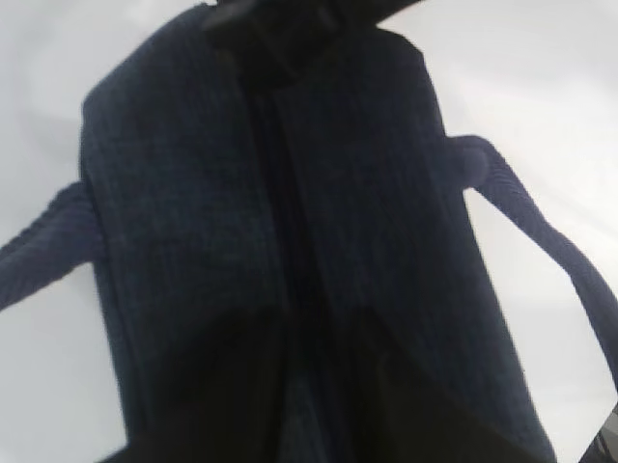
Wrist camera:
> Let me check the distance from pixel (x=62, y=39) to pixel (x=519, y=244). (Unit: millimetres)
309 millimetres
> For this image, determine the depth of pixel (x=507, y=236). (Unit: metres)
0.316 metres
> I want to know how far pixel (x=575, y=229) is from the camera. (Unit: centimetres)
32.8 centimetres
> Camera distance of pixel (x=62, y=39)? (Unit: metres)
0.275 metres
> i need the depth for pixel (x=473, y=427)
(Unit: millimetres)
69 millimetres
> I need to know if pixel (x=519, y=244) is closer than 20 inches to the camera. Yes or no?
yes
